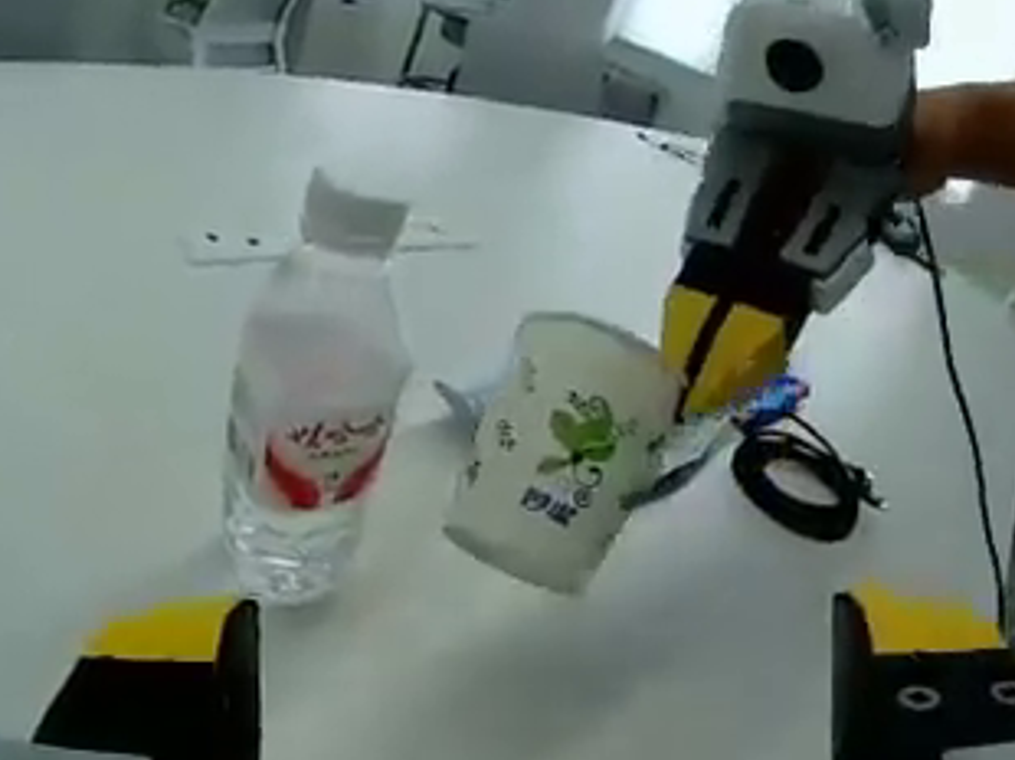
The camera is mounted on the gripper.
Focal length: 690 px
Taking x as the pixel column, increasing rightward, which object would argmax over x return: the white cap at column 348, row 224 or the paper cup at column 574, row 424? The paper cup.
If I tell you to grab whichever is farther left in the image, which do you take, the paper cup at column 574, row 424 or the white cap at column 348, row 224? The white cap.
